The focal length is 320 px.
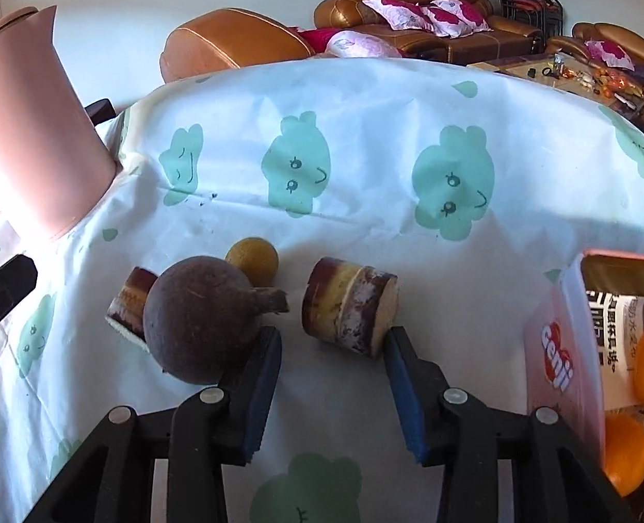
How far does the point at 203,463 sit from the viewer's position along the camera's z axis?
0.054m

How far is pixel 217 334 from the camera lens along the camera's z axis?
3.89 inches

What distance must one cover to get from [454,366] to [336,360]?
0.158 ft

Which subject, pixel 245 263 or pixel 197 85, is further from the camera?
pixel 197 85

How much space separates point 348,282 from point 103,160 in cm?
29.4

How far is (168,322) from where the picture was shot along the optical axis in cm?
9.6

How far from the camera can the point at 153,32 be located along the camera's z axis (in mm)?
1415

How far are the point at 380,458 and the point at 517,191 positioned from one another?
13.9 cm

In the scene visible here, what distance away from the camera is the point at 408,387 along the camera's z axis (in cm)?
8.3

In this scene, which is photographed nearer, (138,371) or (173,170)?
(138,371)

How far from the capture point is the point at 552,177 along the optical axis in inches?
4.99

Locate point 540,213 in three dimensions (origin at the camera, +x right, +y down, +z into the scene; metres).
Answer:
(0.113, -0.024, 0.135)

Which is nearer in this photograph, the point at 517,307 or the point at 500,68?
the point at 517,307

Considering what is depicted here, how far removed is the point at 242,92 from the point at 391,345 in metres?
0.186

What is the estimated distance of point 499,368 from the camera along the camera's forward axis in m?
0.110

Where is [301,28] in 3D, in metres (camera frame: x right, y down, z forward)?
(-0.169, -1.785, 1.948)

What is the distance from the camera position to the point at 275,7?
173.5 cm
